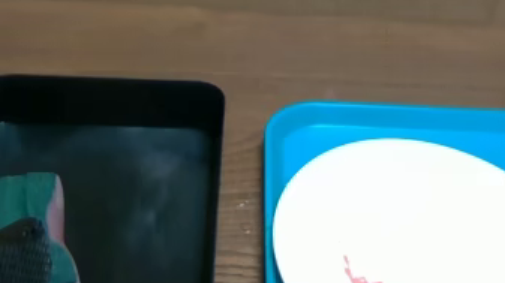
Q: To move the tray at <496, 134> toward the middle of the image, do I slide it right or left?
A: left
Q: Pushing the white plate at <406, 219> from its left side in the image, would it travel toward the edge or the middle of the photo?
A: the edge
